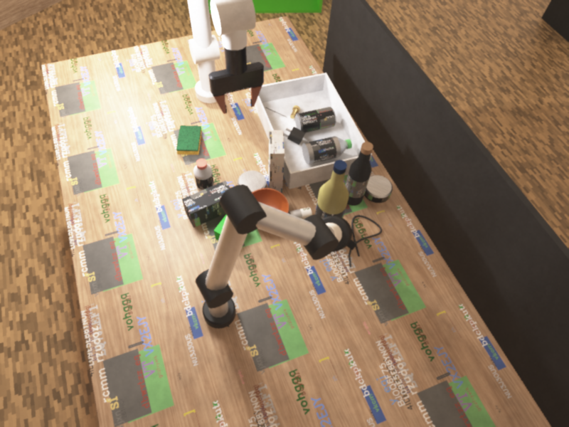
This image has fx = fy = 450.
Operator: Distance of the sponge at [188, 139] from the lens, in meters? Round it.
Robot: 1.4 m
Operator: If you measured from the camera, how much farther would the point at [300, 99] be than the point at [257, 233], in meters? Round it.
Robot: 0.3 m
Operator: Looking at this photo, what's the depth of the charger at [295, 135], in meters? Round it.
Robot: 1.4 m
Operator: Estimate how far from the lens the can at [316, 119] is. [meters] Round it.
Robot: 1.5 m
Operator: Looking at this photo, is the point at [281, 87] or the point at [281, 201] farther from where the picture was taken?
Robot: the point at [281, 87]
